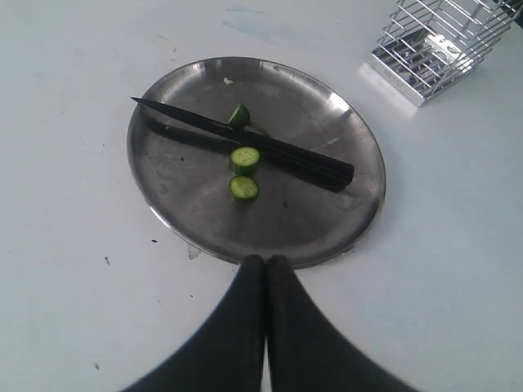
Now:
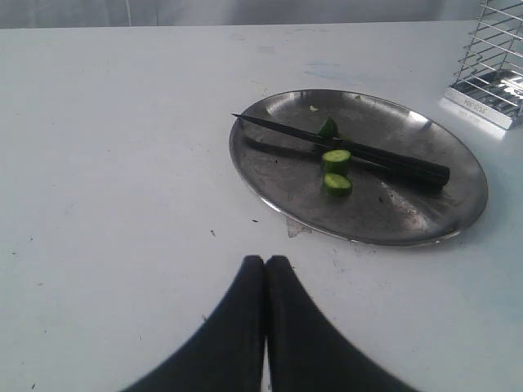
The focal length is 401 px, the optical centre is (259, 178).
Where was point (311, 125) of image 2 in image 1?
[224, 104]
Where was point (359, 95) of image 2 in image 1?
[277, 66]
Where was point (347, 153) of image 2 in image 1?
[256, 154]
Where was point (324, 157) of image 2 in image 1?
[233, 157]
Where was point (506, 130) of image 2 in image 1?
[417, 107]
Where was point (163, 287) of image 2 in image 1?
[50, 337]
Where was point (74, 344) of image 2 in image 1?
out of view
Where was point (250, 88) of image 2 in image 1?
[157, 47]
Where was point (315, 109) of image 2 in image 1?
[230, 81]
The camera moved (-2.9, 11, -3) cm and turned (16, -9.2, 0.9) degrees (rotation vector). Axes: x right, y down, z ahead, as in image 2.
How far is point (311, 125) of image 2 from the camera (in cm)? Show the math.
In image 1: (224, 104)
Lens distortion: small
Without the rotation = (224, 104) rotated by (-16, 9.2, -0.9) degrees = (289, 217)
Parallax in y = 217 - 125 = 92 px
Pixels from centre = 217 - 178 = 39 px
Depth = (focal length * move down - pixels from centre * move ahead) / parallax = (401 * 11 - 39 * (-3)) / 92 = (4411 - (-117)) / 92 = 4528 / 92 = 49.2 cm
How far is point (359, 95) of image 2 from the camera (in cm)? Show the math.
In image 1: (277, 66)
Lens distortion: small
Without the rotation = (277, 66) rotated by (-16, 9.2, -0.9) degrees = (340, 179)
Parallax in y = 179 - 95 = 84 px
Pixels from centre = 179 - 178 = 1 px
Depth = (focal length * move down - pixels from centre * move ahead) / parallax = (401 * 11 - 1 * (-3)) / 84 = (4411 - (-3)) / 84 = 4414 / 84 = 52.5 cm
